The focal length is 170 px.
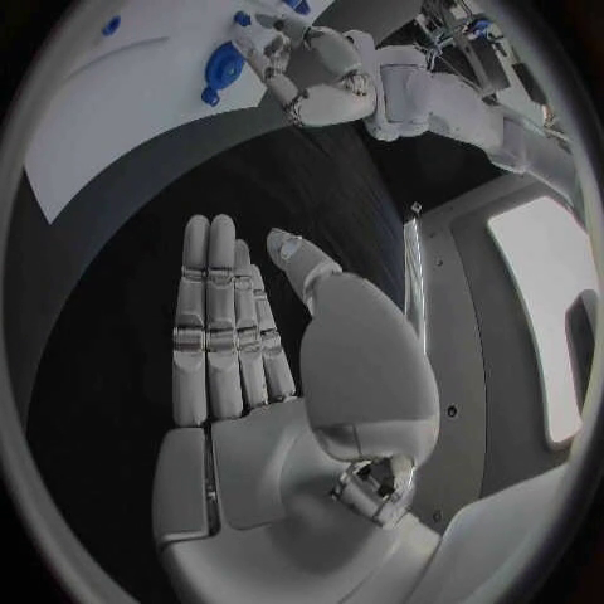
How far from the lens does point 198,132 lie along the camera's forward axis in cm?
19.9

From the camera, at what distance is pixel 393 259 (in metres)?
1.890

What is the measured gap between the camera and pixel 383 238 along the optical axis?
1.750 meters

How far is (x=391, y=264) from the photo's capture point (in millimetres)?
1821

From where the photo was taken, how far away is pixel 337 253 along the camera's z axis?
3.555 feet

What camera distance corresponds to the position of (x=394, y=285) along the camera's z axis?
70.52 inches

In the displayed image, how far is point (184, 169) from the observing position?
240mm

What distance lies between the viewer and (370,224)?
5.078ft
